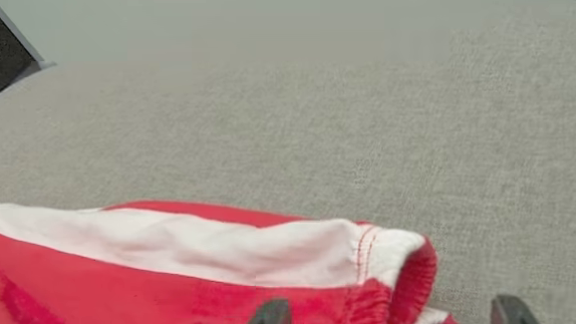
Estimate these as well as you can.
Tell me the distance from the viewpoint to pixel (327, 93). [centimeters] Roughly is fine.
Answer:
Around 32 cm.
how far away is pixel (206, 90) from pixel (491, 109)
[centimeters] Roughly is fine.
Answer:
Around 22 cm.
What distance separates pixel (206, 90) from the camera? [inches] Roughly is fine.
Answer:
Around 15 in.
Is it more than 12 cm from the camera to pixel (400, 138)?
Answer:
Yes.
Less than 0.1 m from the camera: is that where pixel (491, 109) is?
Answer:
No.
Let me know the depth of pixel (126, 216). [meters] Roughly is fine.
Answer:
Around 0.24 m.
